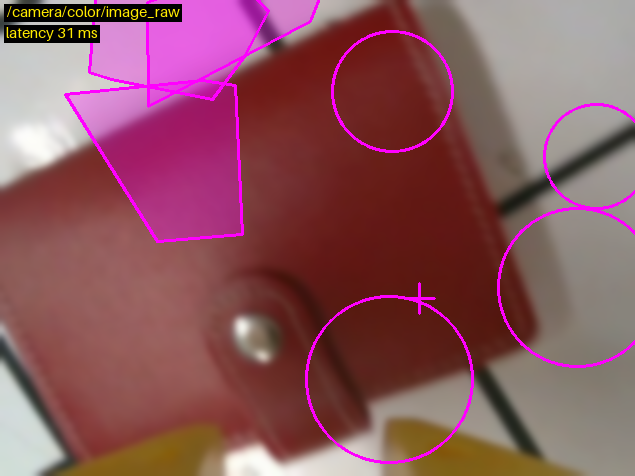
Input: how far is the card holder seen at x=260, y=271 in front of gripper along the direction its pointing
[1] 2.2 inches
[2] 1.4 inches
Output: 2
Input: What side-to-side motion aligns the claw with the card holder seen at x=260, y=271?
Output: 0.3 inches to the left
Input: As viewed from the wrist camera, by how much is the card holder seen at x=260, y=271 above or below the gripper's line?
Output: 0.4 inches up
